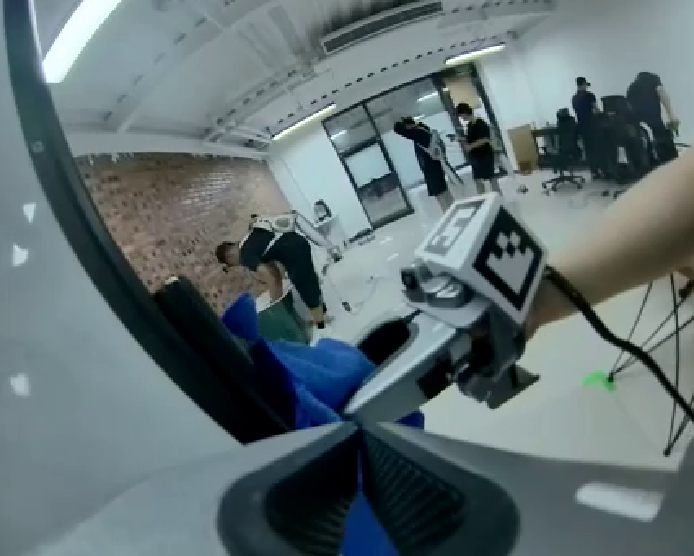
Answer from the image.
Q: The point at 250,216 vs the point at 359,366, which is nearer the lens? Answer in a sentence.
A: Checking the point at 250,216 against the point at 359,366, the one with less depth is the point at 359,366.
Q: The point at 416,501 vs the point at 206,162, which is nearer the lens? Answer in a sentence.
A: Checking the point at 416,501 against the point at 206,162, the one with less depth is the point at 416,501.
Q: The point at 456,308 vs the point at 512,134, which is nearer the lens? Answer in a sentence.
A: Checking the point at 456,308 against the point at 512,134, the one with less depth is the point at 456,308.
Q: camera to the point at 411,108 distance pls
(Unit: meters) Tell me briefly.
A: The depth of the point at 411,108 is 3.72 m.
